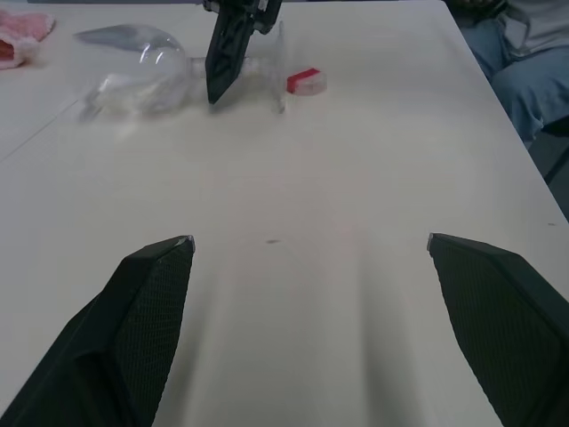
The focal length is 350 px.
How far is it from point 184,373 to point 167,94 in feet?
0.84

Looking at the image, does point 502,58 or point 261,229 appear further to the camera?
point 502,58

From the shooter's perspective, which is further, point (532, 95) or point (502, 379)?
point (532, 95)

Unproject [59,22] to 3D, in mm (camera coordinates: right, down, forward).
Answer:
(-365, -308, 554)

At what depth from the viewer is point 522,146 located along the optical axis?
26.3cm

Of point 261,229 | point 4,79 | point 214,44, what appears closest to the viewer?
point 261,229

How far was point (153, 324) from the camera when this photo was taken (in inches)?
2.80

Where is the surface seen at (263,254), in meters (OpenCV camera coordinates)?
(-0.013, 0.022, 0.191)

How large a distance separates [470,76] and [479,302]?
1.138 ft

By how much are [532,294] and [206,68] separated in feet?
0.97

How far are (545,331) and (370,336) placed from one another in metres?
0.10

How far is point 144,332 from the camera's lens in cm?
6.7

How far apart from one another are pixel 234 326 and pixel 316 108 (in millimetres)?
218

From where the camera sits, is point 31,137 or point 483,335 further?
point 31,137

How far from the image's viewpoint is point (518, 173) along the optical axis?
240mm

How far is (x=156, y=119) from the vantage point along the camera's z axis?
1.020ft

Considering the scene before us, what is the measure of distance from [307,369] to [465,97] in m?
0.29

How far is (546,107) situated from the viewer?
0.89m

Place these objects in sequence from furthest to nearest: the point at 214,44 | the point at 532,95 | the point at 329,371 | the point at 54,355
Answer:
1. the point at 532,95
2. the point at 214,44
3. the point at 329,371
4. the point at 54,355

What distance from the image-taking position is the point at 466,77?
0.35m

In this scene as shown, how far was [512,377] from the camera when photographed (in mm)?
67

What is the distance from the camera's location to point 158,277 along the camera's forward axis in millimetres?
75

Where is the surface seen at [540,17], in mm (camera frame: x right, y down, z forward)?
(653, -510, 901)
